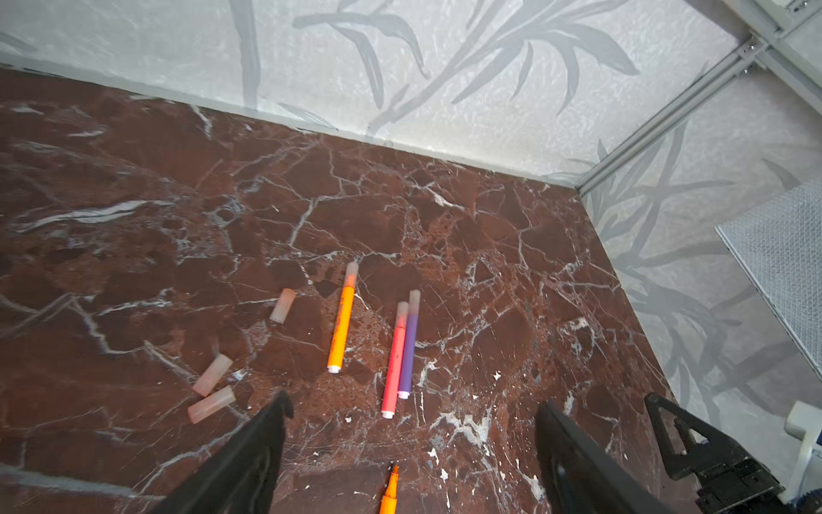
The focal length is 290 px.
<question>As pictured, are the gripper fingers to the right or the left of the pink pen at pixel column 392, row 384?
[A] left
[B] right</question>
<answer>[B] right</answer>
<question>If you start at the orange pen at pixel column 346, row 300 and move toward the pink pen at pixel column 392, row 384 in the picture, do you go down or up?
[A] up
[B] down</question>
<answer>[B] down</answer>
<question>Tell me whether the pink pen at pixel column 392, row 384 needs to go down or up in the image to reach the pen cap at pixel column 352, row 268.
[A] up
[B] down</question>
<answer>[A] up</answer>
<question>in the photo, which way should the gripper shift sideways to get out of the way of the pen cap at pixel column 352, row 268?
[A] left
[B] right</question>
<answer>[B] right</answer>
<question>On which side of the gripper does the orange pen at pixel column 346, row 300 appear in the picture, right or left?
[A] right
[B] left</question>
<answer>[B] left</answer>
